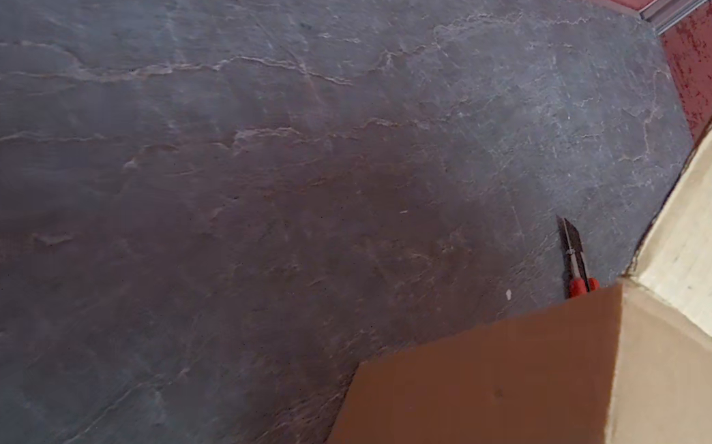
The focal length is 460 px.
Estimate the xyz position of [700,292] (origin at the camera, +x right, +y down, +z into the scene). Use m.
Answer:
(0.103, 0.019, 0.119)

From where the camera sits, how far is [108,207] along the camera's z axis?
0.748 ft

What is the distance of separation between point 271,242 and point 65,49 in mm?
113

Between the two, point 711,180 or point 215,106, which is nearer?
point 711,180

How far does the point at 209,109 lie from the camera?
26.5 cm

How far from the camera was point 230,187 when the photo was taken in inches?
10.05

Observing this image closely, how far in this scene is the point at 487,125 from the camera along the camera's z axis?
14.51 inches

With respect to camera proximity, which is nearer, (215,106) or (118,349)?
(118,349)

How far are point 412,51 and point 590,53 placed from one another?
0.865 feet

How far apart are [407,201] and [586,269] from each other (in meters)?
0.186

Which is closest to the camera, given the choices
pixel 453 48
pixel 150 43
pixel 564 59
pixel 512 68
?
pixel 150 43

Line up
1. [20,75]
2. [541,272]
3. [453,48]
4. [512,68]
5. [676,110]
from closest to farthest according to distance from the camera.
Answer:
[20,75], [541,272], [453,48], [512,68], [676,110]

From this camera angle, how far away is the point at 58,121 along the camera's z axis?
233 millimetres

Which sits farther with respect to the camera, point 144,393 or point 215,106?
point 215,106

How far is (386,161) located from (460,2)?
177 millimetres

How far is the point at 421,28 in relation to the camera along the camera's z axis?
1.207ft

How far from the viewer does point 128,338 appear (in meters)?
0.212

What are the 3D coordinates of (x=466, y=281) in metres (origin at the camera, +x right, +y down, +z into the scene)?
(0.076, 0.038, 0.305)

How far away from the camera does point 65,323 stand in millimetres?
205

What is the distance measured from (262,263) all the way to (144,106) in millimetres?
85

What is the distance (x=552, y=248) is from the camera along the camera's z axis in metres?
0.359

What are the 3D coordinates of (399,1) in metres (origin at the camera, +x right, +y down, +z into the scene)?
(0.036, -0.150, 0.365)

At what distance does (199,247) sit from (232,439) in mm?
84
